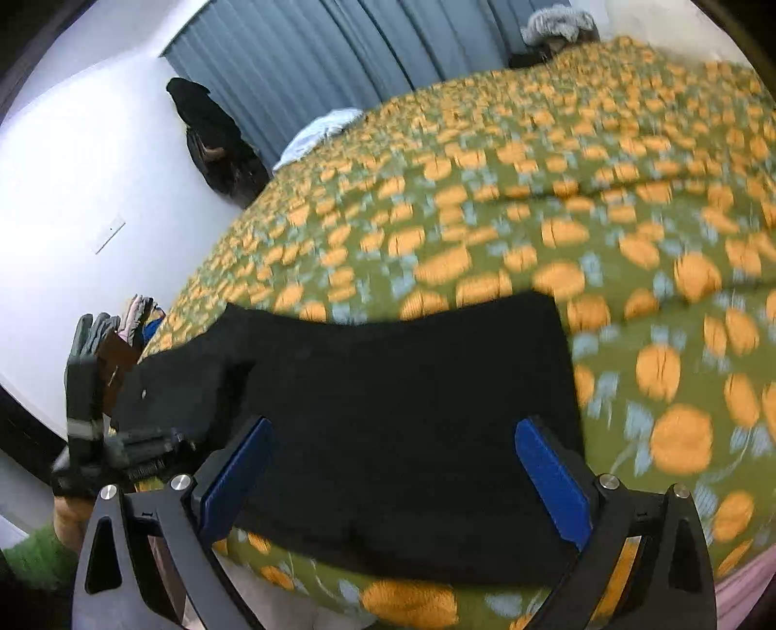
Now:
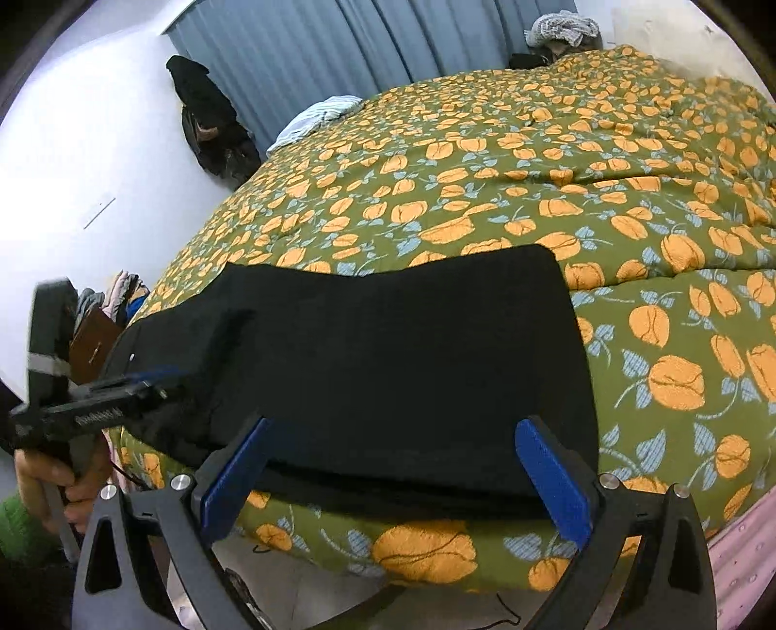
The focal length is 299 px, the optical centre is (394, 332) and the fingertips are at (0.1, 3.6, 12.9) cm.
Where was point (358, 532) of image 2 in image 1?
[349, 583]
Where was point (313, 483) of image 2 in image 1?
[307, 537]
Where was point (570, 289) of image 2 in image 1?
[571, 335]
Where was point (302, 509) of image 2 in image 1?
[299, 558]
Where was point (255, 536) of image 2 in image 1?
[261, 574]
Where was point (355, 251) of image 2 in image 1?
[350, 292]
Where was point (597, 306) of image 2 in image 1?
[601, 354]
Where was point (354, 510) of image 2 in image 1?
[345, 562]
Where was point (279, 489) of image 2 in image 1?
[278, 539]
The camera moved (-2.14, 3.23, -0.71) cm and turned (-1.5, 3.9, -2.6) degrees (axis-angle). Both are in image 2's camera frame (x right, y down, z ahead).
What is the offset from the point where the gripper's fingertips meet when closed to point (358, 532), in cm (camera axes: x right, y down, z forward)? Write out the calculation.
In image 1: (349, 583)
Lens distortion: too large to triangulate
Depth ≈ 13.5 cm
Right of the camera ≈ -1.9 cm
Down from the camera ≈ 10.8 cm
From the fingertips = (right, down, depth) - fingertips = (-1.9, 10.8, 13.5) - (0.1, 3.6, 12.9) = (-2.0, 7.2, 0.6) cm
If I closed now, would that point be between the fingertips? no
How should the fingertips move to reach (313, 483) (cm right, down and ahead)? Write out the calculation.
In image 1: (307, 537)
Lens distortion: too large to triangulate
Depth ≈ 15.3 cm
Right of the camera ≈ -4.7 cm
Down from the camera ≈ 8.7 cm
From the fingertips = (right, down, depth) - fingertips = (-4.7, 8.7, 15.3) - (0.1, 3.6, 12.9) = (-4.8, 5.1, 2.4) cm
If I closed now, would that point be between the fingertips? no
